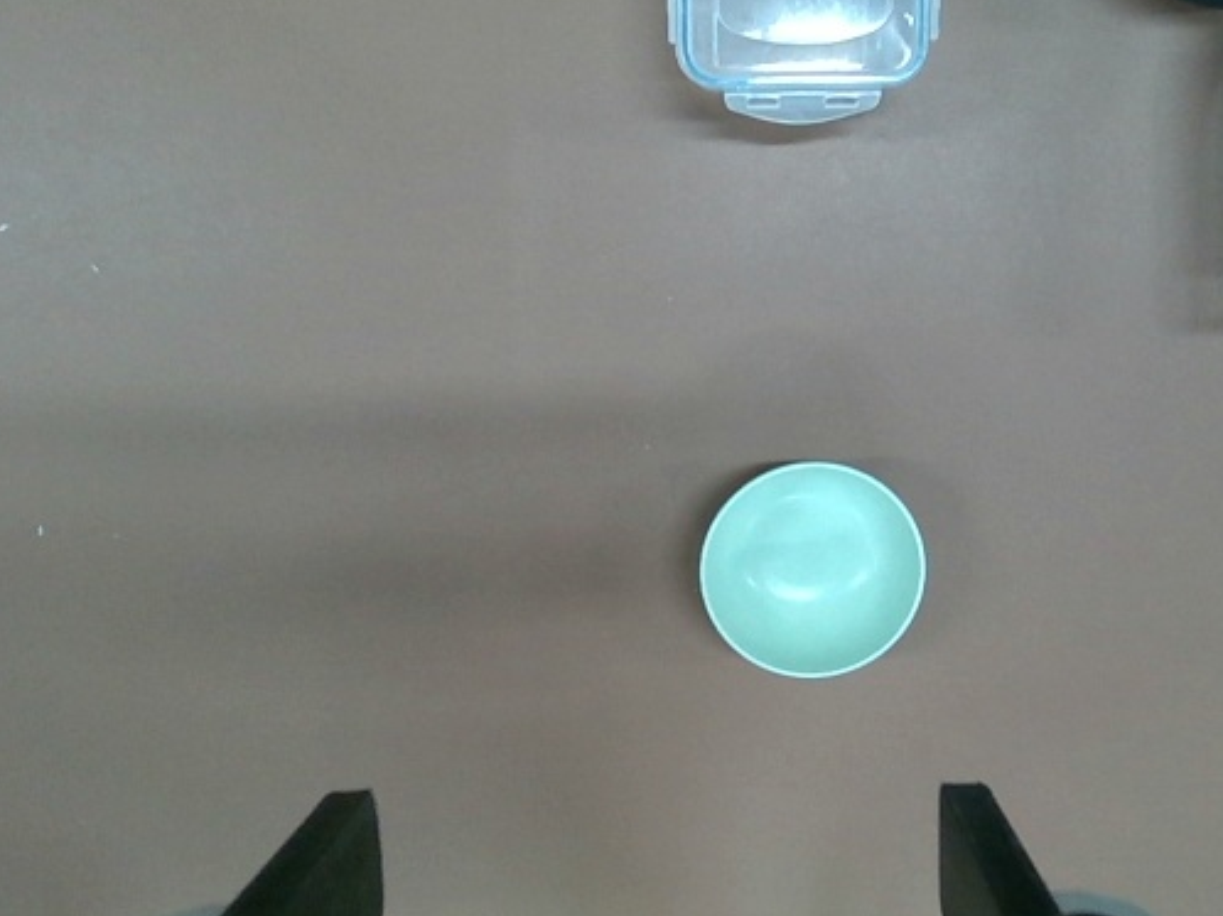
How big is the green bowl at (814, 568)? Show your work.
Physical size ≈ 14.1 cm
Edge pixels: (698, 570), (927, 570)
Apparent size = 927 - 698 = 229 px
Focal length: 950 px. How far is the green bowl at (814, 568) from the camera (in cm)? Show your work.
Depth = focal length * physical size / apparent size = 950 * 14.1 / 229 = 58.5 cm
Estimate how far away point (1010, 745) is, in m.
0.650
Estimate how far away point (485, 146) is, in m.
0.572
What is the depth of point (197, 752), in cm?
65.5
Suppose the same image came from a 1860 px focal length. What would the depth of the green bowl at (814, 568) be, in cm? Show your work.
Depth = focal length * physical size / apparent size = 1860 * 14.1 / 229 = 114.5 cm
